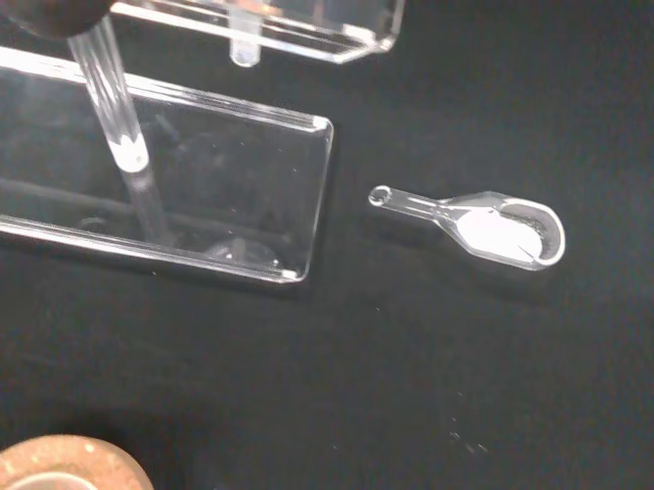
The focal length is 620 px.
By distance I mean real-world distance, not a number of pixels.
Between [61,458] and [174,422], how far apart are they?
0.05m

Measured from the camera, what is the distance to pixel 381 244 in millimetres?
335

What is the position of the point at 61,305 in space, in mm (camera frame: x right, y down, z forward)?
(-128, 29, 301)

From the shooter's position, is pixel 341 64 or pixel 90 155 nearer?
pixel 90 155

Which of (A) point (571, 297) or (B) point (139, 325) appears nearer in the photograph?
(B) point (139, 325)

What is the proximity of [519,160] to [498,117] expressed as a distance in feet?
0.10

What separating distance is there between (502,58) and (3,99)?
284 mm

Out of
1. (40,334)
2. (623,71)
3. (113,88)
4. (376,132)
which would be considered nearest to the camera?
(113,88)

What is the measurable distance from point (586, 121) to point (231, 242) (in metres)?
0.23

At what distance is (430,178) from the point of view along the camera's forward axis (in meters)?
0.35

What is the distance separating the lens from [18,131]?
1.064ft

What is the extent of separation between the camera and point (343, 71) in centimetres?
36.6

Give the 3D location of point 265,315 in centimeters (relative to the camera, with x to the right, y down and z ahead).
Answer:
(-3.2, 3.5, 31.4)

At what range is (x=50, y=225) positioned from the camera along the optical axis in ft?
1.02

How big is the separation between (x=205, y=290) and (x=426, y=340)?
4.54 inches

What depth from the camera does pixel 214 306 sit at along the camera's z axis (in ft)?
1.02

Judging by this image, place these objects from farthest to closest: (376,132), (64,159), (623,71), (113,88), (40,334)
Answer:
(623,71)
(376,132)
(64,159)
(40,334)
(113,88)

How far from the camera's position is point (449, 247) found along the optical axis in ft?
1.12

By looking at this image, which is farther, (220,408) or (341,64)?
(341,64)

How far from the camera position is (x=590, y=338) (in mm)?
336

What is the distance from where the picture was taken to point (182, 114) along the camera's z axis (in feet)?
1.12

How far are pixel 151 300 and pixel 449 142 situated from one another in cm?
18.7

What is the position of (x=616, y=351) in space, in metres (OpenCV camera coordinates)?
(0.153, 0.056, 0.335)
